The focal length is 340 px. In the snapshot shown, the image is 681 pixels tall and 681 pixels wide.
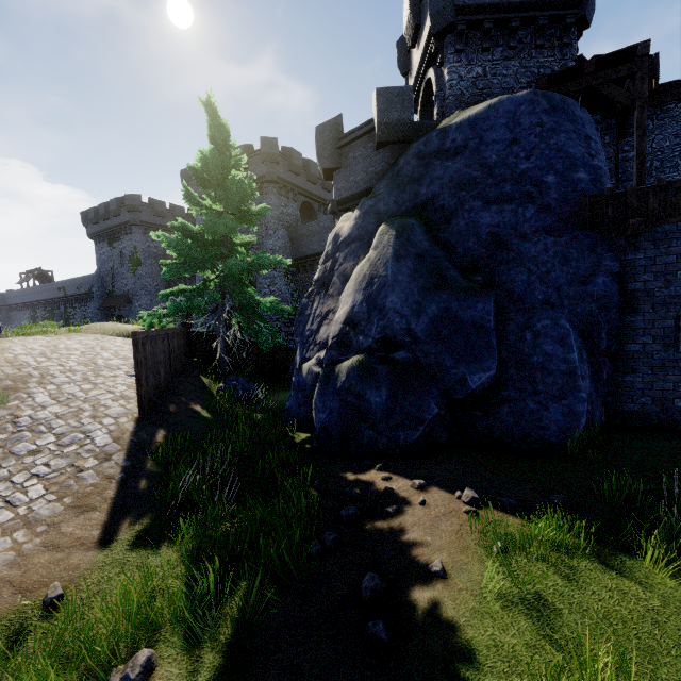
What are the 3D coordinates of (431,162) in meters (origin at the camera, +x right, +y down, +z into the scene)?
(3.04, -5.96, 11.38)

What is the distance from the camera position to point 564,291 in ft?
27.1

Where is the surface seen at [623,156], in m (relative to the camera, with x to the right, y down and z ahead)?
(11.19, -7.27, 13.49)

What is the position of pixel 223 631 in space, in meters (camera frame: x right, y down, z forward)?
(-1.22, 3.06, 3.58)

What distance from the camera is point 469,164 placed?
33.5ft

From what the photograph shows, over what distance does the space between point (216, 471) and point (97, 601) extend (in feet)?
9.94

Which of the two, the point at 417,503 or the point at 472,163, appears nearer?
the point at 417,503

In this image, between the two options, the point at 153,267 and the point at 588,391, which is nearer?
the point at 588,391

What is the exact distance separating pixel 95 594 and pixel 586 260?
11.1 meters

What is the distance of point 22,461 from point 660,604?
9.31 metres

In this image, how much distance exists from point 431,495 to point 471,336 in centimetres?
384

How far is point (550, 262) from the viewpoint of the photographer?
27.9ft

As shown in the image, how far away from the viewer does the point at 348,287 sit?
32.8 feet

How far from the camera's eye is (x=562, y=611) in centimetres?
342

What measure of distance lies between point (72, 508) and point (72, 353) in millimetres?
8360

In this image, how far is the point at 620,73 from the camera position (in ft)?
35.2

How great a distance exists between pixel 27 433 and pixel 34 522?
2.89m

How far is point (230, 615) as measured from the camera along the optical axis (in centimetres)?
379

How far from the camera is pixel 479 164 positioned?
1004 cm

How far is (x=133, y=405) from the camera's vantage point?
8266 mm

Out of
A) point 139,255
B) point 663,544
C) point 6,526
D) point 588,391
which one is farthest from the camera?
point 139,255

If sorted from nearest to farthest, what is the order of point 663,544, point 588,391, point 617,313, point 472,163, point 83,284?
point 663,544 → point 588,391 → point 617,313 → point 472,163 → point 83,284

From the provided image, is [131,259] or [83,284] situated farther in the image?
[83,284]
